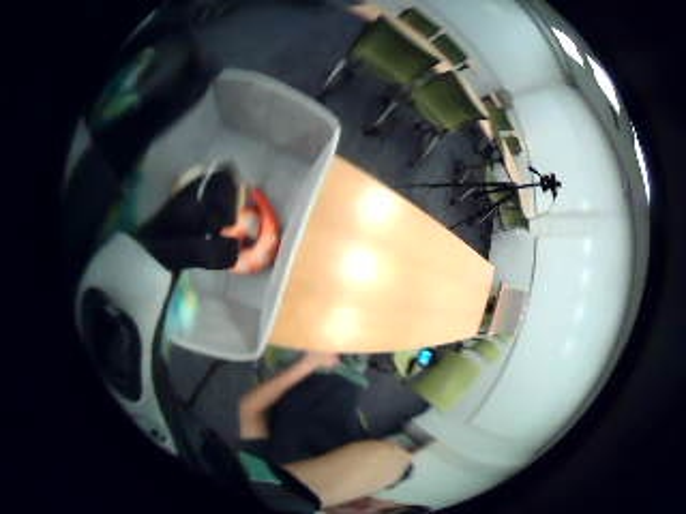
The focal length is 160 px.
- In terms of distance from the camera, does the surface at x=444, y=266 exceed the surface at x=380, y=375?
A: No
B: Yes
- A
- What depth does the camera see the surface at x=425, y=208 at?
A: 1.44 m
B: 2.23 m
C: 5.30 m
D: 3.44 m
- A
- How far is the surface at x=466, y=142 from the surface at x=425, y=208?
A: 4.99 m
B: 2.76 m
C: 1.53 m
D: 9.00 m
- C
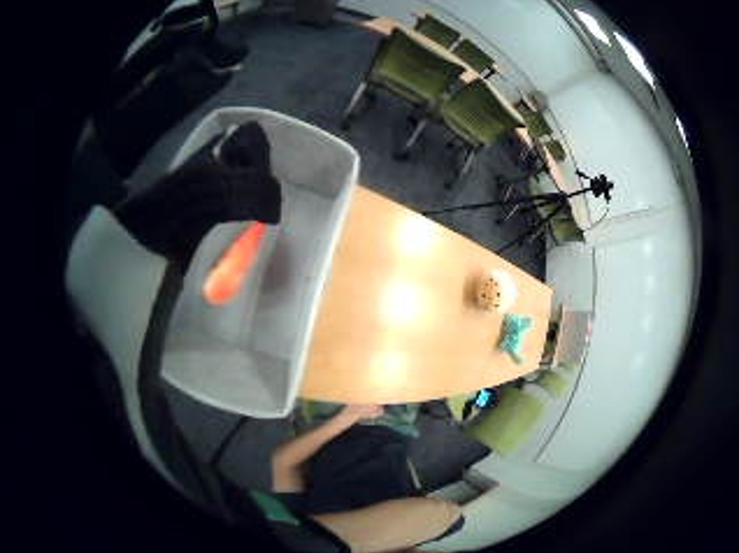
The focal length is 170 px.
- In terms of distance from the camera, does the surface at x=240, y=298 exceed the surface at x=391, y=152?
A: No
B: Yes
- A
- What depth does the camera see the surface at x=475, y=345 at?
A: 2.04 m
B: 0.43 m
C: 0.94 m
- B
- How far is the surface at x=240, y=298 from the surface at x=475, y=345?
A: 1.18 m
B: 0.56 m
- B
